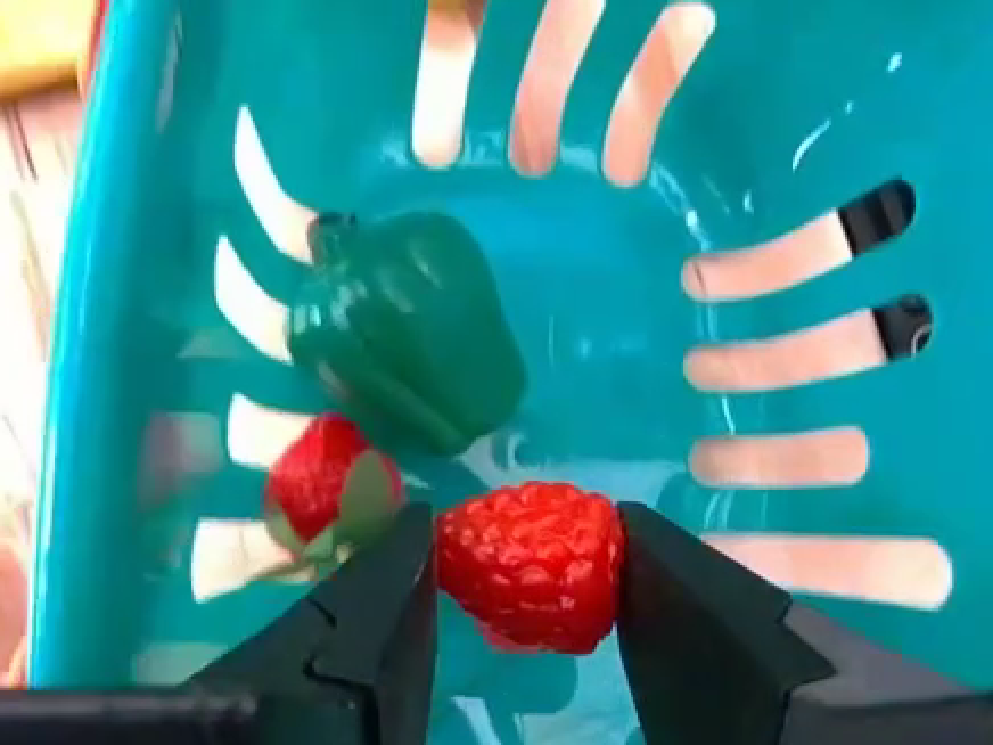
<question>What's the dark green pepper's width?
(A) 1.9 in (B) 0.9 in</question>
<answer>A</answer>
<question>In this picture, how far from the camera is the dark green pepper?
(A) 6.4 in (B) 3.5 in (C) 1.0 in (D) 1.9 in</question>
<answer>A</answer>
